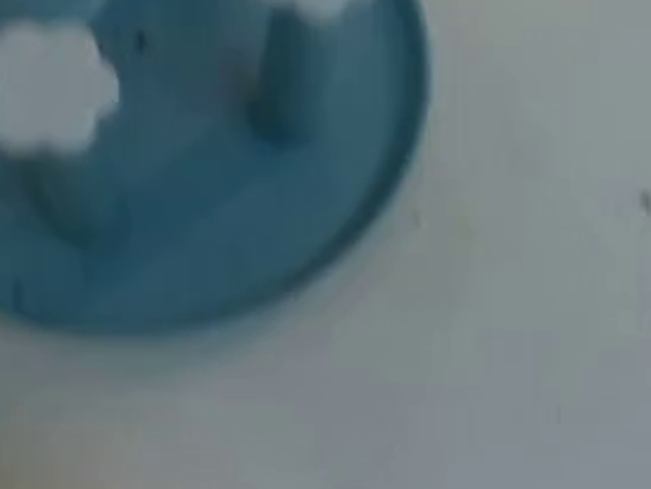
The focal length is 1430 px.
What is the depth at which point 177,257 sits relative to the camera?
461 mm

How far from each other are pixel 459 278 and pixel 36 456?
14.5 centimetres

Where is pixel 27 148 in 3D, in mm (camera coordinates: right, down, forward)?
(-68, -22, 327)

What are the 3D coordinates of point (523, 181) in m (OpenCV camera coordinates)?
(0.067, -0.021, 0.480)

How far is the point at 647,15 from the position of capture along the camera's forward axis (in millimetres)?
500

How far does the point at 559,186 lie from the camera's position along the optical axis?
0.48 m

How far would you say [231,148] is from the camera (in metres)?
0.47

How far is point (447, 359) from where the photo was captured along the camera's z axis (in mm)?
462

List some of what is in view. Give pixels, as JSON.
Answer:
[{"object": "stand", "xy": [131, 96]}]

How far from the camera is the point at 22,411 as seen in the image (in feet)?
1.47

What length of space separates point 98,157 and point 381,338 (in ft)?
0.39

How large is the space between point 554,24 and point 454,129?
54 millimetres

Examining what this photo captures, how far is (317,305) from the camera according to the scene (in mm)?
463

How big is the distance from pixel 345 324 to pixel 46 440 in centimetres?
10.0

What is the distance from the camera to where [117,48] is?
0.48 m
